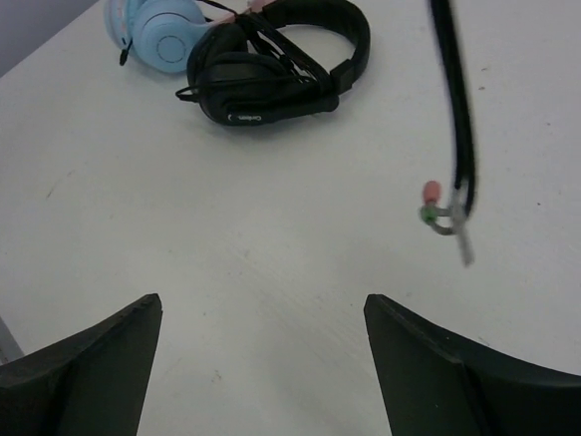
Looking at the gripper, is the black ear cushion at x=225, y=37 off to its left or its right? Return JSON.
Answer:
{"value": "left"}
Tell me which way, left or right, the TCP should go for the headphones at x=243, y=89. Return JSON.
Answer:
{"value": "left"}
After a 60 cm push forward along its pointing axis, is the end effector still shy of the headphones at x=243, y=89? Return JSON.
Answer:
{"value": false}
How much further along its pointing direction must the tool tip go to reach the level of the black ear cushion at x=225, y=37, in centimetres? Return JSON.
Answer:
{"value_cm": 33.6}
